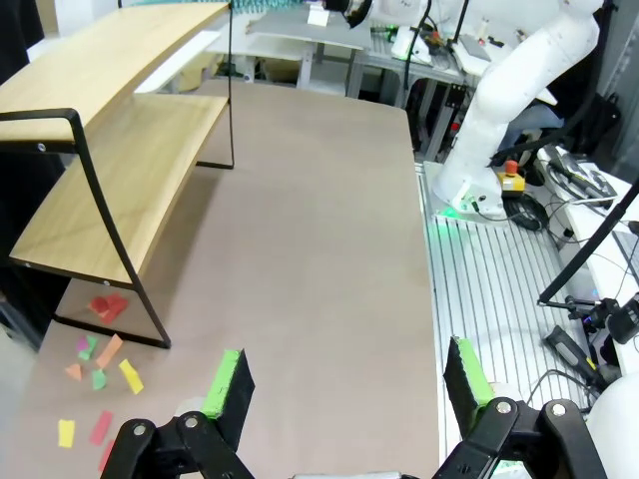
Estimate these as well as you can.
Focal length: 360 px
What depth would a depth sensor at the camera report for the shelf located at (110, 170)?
Roughly 444 mm.
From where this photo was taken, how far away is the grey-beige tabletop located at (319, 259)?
That's 602 mm.
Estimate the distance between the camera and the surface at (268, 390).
Roughly 453 mm from the viewpoint.
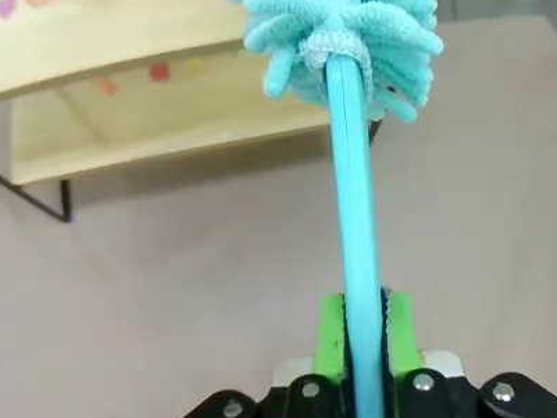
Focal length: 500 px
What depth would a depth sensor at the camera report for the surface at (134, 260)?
Roughly 635 mm.
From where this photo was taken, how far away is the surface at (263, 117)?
That's 509 mm.
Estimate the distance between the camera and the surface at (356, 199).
Roughly 131 mm from the viewpoint.
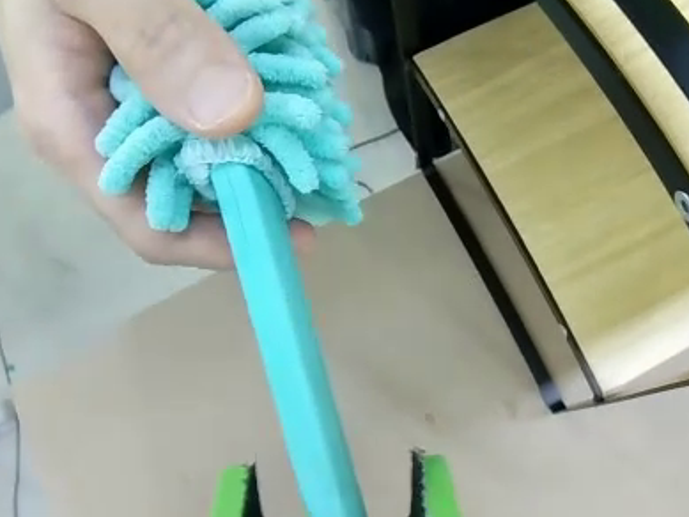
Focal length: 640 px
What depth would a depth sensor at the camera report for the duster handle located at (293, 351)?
Roughly 142 mm.
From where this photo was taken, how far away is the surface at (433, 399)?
That's 446 mm.
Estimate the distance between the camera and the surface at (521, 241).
Roughly 306 mm from the viewpoint.
